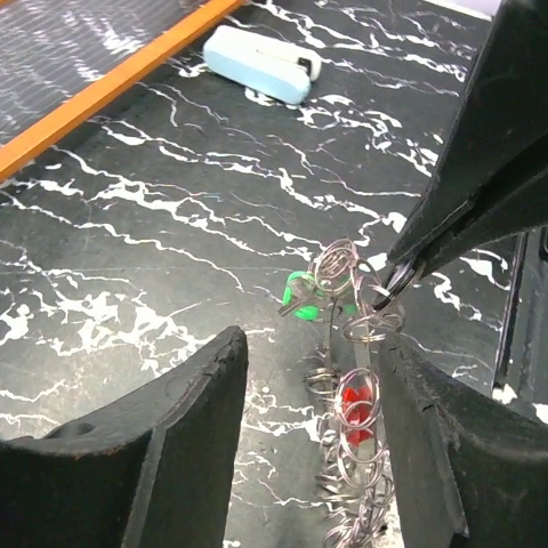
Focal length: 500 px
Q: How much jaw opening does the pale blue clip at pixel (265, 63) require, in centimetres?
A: 4.9 centimetres
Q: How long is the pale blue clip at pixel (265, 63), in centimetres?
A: 10.5 centimetres
